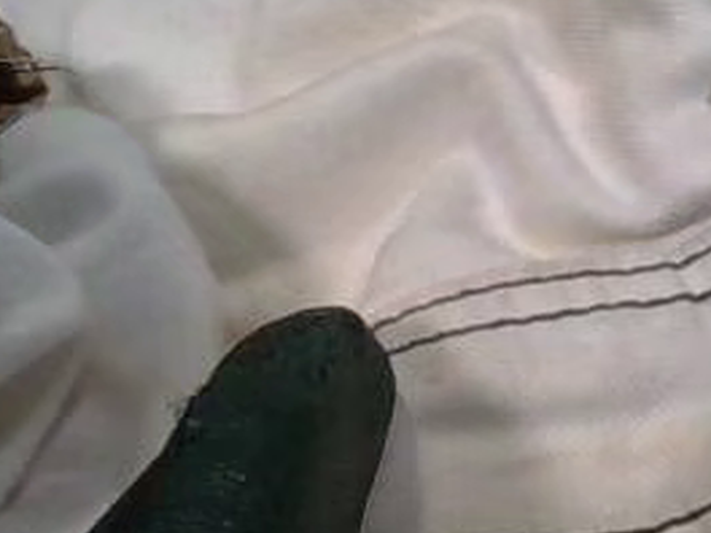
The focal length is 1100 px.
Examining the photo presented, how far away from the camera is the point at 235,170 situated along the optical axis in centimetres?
14.4

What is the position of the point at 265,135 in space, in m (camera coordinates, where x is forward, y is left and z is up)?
(0.142, 0.011, 0.016)

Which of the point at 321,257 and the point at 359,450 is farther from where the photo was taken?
the point at 321,257

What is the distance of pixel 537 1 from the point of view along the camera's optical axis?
13.8cm

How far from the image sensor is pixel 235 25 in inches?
6.81

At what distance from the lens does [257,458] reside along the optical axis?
0.248 feet

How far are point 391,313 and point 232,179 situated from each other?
0.037 metres

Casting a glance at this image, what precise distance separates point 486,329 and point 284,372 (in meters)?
0.030

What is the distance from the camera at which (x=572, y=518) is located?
9.8cm

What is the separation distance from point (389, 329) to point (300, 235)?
1.01 inches

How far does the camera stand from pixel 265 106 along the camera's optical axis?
0.147 m

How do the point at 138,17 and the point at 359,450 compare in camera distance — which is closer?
the point at 359,450

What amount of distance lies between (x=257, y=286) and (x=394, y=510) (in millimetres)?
43

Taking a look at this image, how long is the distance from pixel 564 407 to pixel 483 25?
58mm

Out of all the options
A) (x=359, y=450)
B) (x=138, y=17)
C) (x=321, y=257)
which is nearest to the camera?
(x=359, y=450)

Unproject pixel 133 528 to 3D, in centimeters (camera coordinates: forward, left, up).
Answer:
(7.1, 1.4, -1.6)

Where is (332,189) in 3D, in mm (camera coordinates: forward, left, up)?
(139, 3, 9)

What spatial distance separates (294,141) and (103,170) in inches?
1.00

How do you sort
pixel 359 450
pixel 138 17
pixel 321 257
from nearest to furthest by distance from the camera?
pixel 359 450
pixel 321 257
pixel 138 17

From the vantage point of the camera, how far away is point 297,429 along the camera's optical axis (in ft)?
0.264

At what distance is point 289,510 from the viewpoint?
73mm

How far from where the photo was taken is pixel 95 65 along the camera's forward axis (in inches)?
7.33
